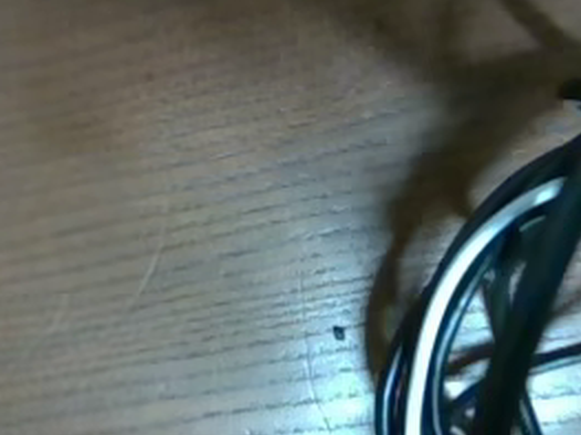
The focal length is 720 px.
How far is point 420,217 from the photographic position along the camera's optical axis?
6.59 inches

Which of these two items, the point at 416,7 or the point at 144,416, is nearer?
the point at 416,7

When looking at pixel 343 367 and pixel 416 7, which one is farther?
pixel 343 367

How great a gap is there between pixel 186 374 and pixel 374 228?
0.060m

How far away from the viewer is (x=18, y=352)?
0.179 meters

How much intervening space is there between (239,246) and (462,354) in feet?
0.199

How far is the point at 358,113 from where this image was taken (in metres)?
0.162

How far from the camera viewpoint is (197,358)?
17.8 centimetres

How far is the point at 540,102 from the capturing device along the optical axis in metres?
0.160

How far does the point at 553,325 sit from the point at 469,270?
0.132 ft

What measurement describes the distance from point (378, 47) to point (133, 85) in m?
0.055

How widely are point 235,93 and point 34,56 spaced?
0.045 meters

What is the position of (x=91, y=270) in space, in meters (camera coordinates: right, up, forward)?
(-0.048, -0.013, 0.173)

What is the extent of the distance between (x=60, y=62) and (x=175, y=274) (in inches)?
2.15

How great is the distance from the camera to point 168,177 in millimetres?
167

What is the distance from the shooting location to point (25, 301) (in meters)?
0.176

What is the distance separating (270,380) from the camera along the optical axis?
179 mm

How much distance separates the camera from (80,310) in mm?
176

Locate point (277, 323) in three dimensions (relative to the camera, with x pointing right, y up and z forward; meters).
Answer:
(-0.003, -0.026, 0.175)

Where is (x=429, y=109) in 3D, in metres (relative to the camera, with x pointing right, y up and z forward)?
(0.031, 0.024, 0.161)
